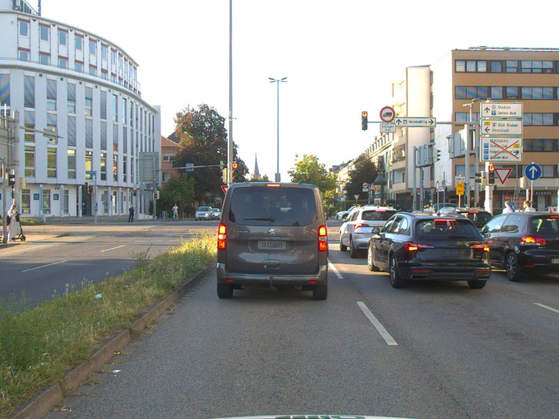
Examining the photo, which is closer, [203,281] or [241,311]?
[241,311]

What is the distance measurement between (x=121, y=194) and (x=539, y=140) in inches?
2050

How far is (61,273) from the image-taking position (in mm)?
13238

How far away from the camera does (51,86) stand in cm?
6322

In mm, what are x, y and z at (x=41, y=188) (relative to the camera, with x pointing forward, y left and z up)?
(62340, 26056, 2190)

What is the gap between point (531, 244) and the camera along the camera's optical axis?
1185cm

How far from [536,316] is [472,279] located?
83.4 inches

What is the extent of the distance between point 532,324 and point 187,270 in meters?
6.62

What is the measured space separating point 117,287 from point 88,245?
1501 cm

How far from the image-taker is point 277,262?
889 cm

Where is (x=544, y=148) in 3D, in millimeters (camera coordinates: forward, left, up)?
(65603, -31096, 6860)

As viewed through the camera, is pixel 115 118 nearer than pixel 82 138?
No

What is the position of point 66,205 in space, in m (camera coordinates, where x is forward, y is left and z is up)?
(66.29, 24.84, 0.50)

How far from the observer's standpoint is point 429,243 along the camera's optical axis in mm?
10109

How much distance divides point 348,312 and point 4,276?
8623mm

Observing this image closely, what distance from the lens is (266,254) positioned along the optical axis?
891cm

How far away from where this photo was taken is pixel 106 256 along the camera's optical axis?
17.9 m

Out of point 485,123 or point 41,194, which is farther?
point 41,194

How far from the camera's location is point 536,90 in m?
63.4

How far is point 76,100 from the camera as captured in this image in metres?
65.6

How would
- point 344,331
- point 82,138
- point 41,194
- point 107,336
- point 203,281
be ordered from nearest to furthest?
point 107,336
point 344,331
point 203,281
point 41,194
point 82,138

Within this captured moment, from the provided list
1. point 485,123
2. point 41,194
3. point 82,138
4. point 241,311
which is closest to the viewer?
point 241,311

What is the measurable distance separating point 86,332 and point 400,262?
21.2 ft
